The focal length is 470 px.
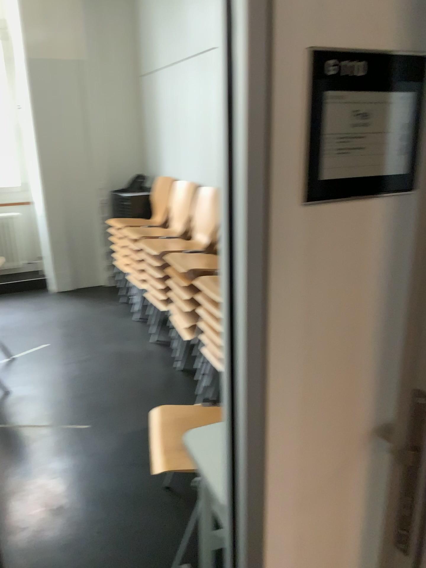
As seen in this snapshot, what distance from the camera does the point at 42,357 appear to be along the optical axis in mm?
2412

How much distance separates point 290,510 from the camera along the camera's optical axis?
0.88m

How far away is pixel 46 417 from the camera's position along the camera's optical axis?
2.79 metres

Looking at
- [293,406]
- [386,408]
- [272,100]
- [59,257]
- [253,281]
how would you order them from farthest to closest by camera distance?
[59,257] > [386,408] > [293,406] > [253,281] > [272,100]

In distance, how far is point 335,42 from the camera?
672mm

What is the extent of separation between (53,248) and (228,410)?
1218 millimetres

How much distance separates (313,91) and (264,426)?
54 centimetres

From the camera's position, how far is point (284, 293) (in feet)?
2.48

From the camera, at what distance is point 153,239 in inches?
89.6

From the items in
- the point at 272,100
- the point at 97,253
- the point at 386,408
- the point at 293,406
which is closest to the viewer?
the point at 272,100

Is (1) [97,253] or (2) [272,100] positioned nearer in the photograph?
(2) [272,100]

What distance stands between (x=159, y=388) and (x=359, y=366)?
1.97 m

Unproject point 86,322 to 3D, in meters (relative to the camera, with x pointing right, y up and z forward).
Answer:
(-0.61, -0.21, 2.31)

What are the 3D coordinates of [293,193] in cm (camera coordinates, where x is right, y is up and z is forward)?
(12, 13, 71)

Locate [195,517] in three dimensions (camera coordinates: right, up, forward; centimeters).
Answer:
(-7, -103, 204)

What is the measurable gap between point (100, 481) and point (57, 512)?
242mm

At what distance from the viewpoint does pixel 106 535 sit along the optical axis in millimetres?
1995

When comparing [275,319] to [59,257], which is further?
[59,257]

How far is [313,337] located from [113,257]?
5.49ft

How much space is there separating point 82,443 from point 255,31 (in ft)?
7.97

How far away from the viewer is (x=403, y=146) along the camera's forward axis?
75cm

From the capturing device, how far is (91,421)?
2.75 m

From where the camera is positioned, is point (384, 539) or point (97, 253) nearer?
point (384, 539)
